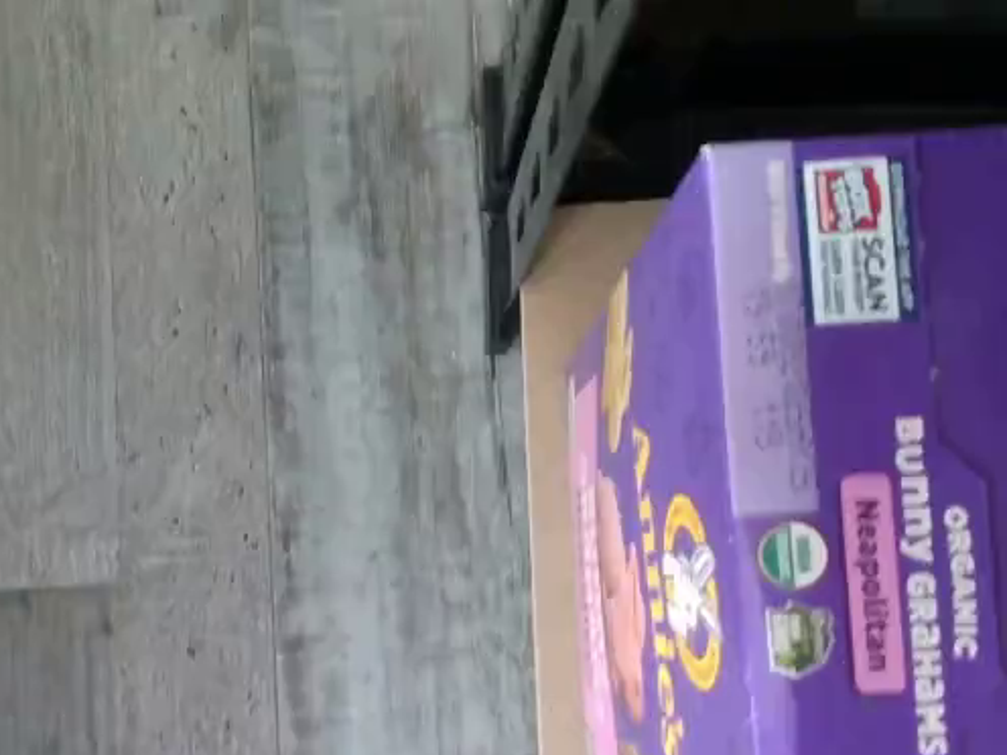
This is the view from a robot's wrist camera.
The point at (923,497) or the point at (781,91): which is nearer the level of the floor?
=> The point at (781,91).
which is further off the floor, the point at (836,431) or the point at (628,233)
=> The point at (836,431).
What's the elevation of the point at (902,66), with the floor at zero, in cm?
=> Around 14.1 cm.
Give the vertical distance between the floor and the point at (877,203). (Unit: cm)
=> Around 27.7 cm.
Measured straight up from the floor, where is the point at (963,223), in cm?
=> Around 27.6 cm.
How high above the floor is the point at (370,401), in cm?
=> Around 0.0 cm.
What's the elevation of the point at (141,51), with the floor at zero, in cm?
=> Around 0.0 cm.
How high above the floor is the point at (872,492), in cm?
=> Around 27.6 cm.
